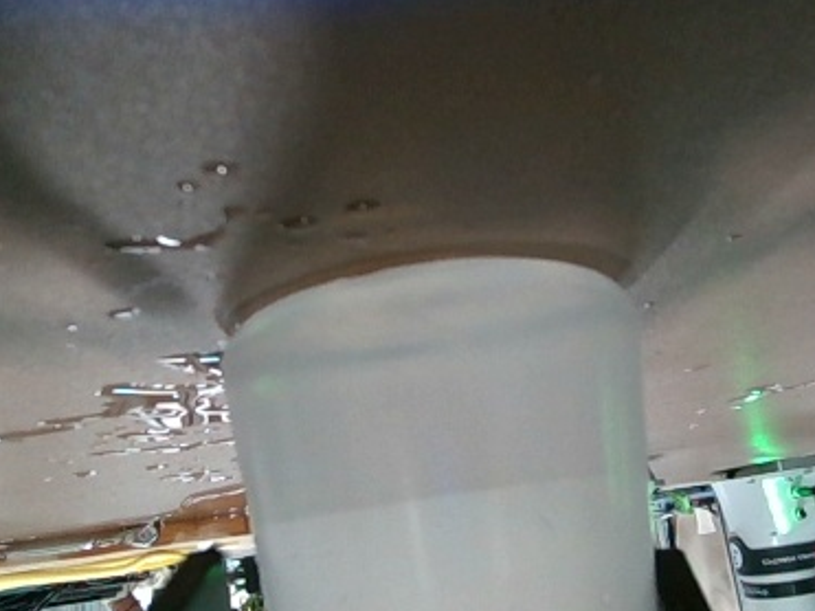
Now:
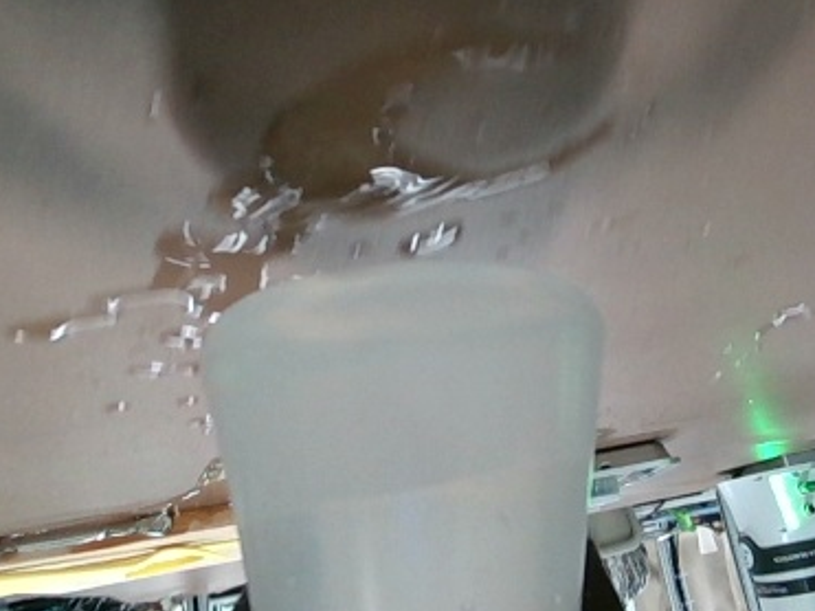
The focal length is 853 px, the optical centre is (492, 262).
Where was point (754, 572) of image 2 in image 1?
[742, 572]
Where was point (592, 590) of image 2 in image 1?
on the gripper
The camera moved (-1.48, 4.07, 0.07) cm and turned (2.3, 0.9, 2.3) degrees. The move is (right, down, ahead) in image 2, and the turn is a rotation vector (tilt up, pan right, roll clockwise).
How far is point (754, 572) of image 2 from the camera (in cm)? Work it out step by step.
In image 1: (742, 572)
Lens distortion: small
Corrected for the turn = (742, 572) rotated by (-2.3, -0.9, -2.3) degrees = (744, 600)
Disparity in y = 600 − 572 = 28 px
Pixels from centre = 600 − 262 = 338 px
Depth = (focal length × move down − pixels from centre × move ahead) ÷ disparity = (853 × 4.07 − 338 × 0.07) ÷ 28 = (3471.71 − 23.66) ÷ 28 = 3448.05 ÷ 28 = 123.1 cm
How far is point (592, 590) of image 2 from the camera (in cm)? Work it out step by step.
In image 1: it moves with the camera, so can't triangulate
Depth ≈ 13.6 cm
